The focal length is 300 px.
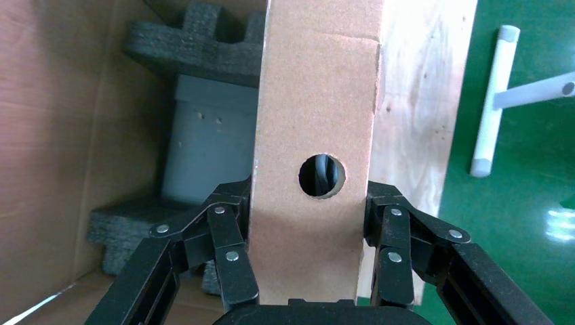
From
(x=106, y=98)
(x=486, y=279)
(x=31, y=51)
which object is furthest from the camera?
(x=106, y=98)

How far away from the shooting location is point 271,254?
128 millimetres

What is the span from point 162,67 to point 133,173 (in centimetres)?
16.6

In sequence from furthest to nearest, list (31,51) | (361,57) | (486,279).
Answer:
(31,51)
(361,57)
(486,279)

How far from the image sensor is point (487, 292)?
3.26 inches

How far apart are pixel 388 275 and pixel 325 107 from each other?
0.232 feet

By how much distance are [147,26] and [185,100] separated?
122mm

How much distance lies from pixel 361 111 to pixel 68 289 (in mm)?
427

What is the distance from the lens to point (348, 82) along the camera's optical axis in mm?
125

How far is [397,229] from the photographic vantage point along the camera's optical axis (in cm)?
10.6

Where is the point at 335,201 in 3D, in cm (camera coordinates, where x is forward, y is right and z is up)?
(12.8, 2.0, -1.5)

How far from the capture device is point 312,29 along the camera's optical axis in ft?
0.406

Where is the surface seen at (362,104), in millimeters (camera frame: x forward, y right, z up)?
(126, 31, 26)

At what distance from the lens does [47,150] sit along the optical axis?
30.7 centimetres

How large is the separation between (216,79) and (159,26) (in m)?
0.103

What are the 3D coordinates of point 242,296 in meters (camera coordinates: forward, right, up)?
(0.077, -0.012, -0.034)

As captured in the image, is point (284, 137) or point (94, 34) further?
point (94, 34)

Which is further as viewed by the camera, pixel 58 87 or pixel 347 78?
pixel 58 87

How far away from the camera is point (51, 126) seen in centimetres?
30.6

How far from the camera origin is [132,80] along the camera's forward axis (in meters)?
0.411

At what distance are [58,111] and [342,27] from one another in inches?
12.90

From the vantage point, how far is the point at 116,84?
0.384 meters
